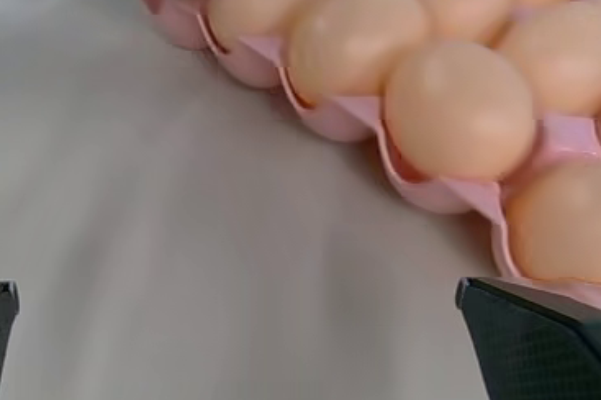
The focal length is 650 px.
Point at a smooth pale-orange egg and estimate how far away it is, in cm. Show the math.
Pixel: (459, 104)
Edges: (384, 110), (534, 110)
Span in the image = 534 - 384 = 150 px
Actual span ~ 4.1 cm
Depth = focal length * actual span / span in the image = 650 * 4.1 / 150 = 17.8 cm
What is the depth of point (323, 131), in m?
0.219
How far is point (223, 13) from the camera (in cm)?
23.0
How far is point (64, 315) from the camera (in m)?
0.196
